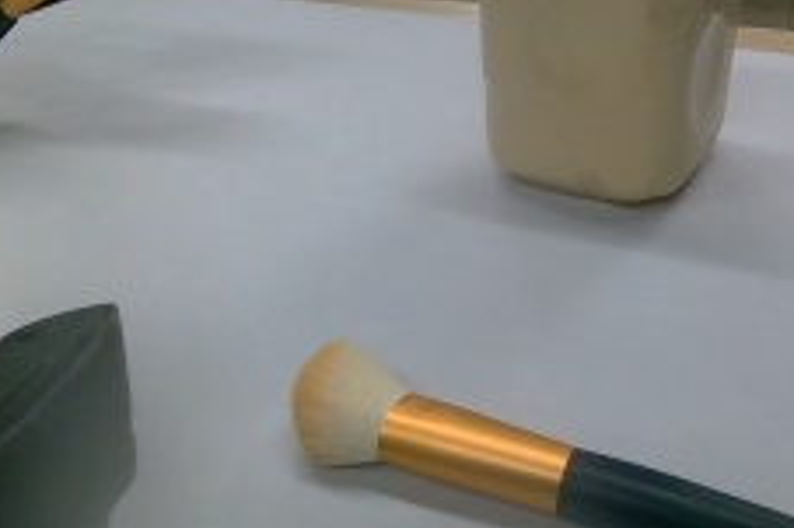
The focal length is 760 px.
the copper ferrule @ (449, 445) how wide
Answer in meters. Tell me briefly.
The estimated width of the copper ferrule @ (449, 445) is 0.018 m.
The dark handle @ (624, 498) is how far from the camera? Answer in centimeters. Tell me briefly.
From the lens, the dark handle @ (624, 498) is about 17.0 cm away.
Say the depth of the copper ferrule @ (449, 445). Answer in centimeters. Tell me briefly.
The z-distance from the camera to the copper ferrule @ (449, 445) is 18.5 cm.
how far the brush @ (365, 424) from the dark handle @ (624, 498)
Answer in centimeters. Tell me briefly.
Going straight from the brush @ (365, 424) to the dark handle @ (624, 498) covers 6.4 cm.
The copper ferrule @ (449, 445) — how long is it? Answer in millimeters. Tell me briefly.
The longest side of the copper ferrule @ (449, 445) is approximately 46 mm.
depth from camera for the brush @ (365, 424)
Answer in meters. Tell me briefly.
The z-distance from the camera to the brush @ (365, 424) is 0.191 m.
